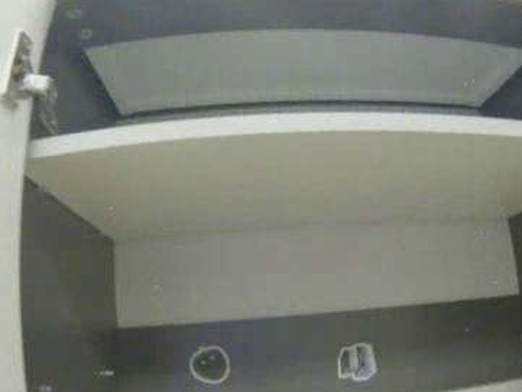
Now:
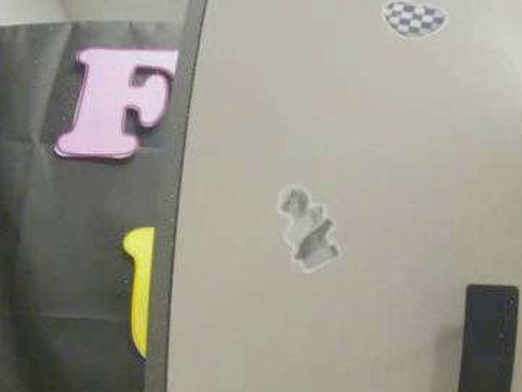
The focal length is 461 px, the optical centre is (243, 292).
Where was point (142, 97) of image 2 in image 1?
hidden
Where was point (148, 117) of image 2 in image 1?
hidden
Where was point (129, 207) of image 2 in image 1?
hidden
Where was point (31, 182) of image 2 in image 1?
out of view
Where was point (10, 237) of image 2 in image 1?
out of view
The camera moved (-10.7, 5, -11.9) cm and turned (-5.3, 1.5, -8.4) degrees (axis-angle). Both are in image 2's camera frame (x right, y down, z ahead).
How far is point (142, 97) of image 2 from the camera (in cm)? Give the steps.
Match in image 1: hidden, so can't triangulate
Depth by eye ≈ 95.9 cm
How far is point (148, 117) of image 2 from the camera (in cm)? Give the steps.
Match in image 1: hidden, so can't triangulate
Depth by eye ≈ 96.2 cm
